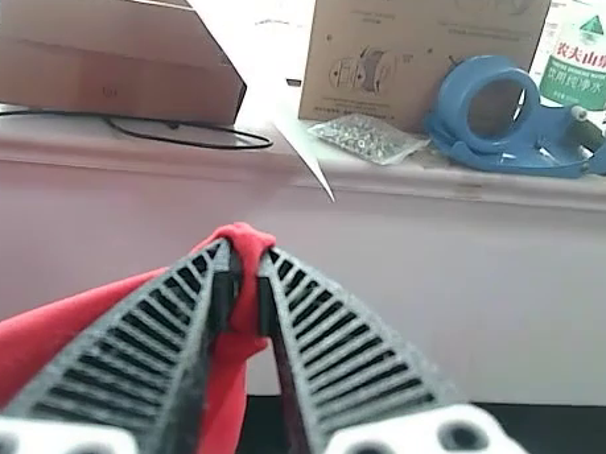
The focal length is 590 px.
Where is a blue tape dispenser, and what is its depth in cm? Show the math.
Location: (549, 140)
Endpoints: (441, 84), (582, 175)
Span in pixels = √((582 - 441)² + (175 - 84)²) = 168 px
Actual span ≈ 13.1 cm
Depth = focal length · actual span / span in pixels = 590 · 13.1 / 168 = 46.0 cm
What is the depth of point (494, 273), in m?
0.507
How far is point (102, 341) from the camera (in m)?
0.096
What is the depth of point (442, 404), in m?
0.083
